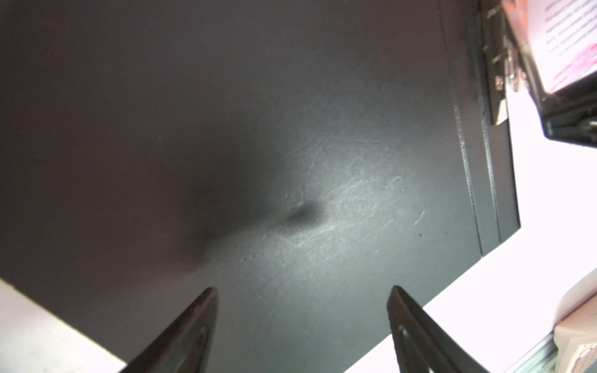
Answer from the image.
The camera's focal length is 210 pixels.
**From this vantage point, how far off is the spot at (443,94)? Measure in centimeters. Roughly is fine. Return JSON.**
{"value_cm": 13}

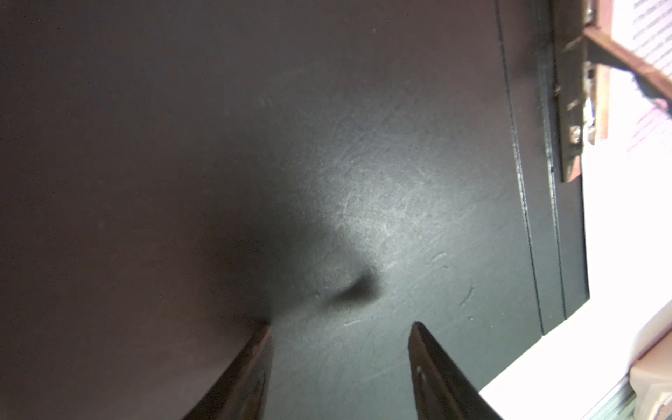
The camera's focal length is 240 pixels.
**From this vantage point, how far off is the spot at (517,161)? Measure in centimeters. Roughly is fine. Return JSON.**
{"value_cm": 11}

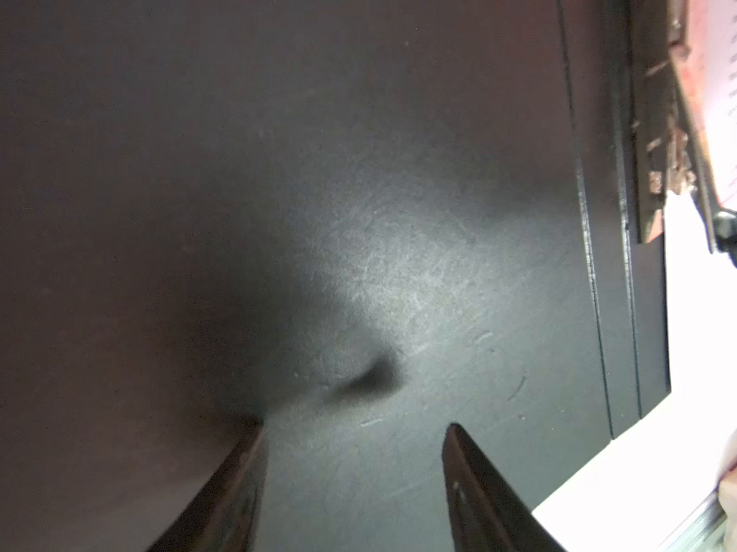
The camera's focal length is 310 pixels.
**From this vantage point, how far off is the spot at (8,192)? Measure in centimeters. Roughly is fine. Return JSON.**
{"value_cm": 6}

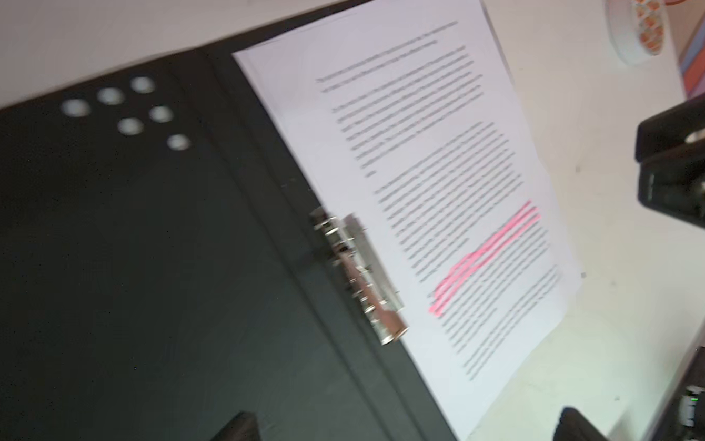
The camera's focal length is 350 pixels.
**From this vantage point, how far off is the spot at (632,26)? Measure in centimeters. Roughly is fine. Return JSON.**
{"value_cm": 38}

